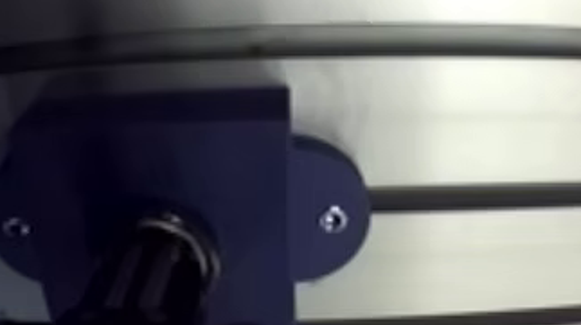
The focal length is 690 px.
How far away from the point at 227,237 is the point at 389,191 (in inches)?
2.24

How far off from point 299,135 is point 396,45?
1.48 inches

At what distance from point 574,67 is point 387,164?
0.208 ft

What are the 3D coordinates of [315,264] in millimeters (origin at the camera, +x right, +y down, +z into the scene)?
(7, 30, 204)

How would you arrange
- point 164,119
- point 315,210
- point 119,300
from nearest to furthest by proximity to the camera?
point 119,300
point 164,119
point 315,210

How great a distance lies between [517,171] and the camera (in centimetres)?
20.4

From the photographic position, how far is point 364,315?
227 mm

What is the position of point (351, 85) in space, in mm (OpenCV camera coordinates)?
(17, -22, 192)

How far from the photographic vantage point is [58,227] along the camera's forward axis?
181 millimetres

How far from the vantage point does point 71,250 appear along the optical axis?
0.603ft

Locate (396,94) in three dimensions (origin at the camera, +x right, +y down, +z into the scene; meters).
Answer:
(0.030, -0.019, 0.193)

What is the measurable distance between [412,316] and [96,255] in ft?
0.369

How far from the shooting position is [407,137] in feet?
0.652

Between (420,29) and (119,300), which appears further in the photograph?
(420,29)

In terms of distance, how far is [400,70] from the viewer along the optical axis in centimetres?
19.0

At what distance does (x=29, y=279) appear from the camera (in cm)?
20.6

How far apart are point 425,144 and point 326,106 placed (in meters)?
0.032

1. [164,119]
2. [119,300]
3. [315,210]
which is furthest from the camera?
[315,210]

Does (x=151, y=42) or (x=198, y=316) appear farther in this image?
(x=151, y=42)

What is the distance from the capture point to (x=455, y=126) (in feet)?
0.648

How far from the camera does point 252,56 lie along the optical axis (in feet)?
0.624

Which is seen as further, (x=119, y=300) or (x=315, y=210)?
(x=315, y=210)

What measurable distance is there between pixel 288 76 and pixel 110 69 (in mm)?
50
